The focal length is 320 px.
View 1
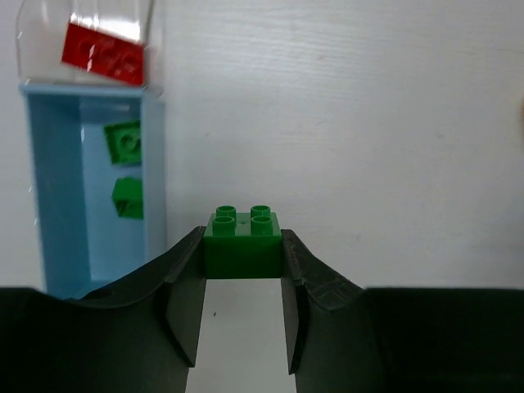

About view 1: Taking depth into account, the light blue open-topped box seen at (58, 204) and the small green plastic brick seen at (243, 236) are 181 millimeters apart.
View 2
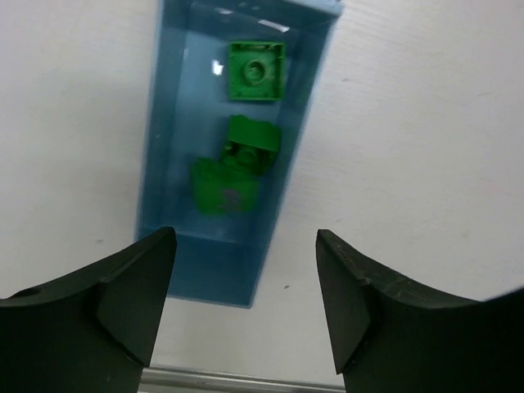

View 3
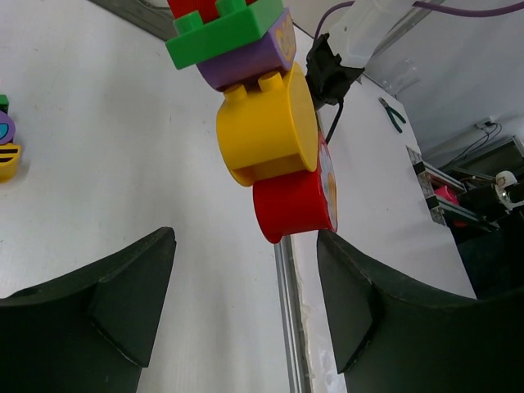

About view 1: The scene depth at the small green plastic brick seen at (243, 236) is 127 millimeters.
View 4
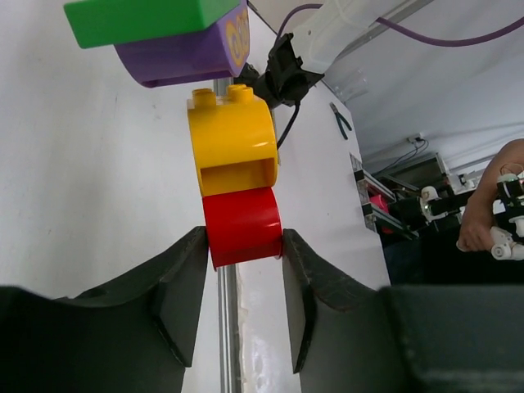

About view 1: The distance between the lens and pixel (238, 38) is 265 millimeters.
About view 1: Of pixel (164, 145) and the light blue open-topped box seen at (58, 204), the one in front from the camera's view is the light blue open-topped box seen at (58, 204).
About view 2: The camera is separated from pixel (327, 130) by 227 millimeters.
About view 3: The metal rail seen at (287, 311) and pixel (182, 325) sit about 144 millimeters from each other.
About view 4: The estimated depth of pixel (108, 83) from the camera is 376 millimeters.
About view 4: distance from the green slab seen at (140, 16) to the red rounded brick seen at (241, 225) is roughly 86 millimeters
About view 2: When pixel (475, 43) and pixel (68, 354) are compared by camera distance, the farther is pixel (475, 43).
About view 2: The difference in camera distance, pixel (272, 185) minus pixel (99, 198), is -41 millimeters.
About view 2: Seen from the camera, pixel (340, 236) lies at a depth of 265 millimeters.
